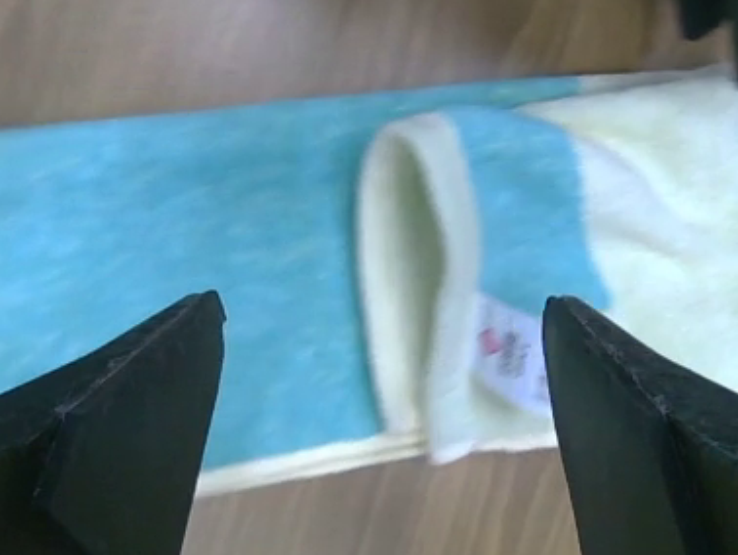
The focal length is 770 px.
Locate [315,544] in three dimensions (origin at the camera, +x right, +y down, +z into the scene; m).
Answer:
(-0.018, 0.091, 0.270)

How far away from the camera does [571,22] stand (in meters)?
0.270

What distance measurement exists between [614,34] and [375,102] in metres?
0.095

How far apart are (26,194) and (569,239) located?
0.177 m

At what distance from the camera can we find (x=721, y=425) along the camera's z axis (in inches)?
3.26

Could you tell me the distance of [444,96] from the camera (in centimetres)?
26.1

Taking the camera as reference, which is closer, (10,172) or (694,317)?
(10,172)

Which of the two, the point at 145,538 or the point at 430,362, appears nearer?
the point at 145,538

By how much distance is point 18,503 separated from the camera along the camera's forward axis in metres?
0.078

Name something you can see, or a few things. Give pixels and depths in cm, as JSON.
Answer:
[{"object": "towel", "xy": [155, 258], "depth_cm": 24.9}]

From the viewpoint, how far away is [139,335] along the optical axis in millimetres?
122

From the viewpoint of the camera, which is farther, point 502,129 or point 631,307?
point 631,307

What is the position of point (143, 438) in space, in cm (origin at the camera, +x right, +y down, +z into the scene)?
(-3.2, 2.2, 11.1)

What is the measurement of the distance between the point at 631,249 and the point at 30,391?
21.8cm

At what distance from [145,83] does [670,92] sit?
18.1 cm

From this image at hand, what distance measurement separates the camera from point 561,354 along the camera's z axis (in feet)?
0.442

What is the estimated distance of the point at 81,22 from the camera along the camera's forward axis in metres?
0.240

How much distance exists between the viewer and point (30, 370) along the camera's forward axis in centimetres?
24.7
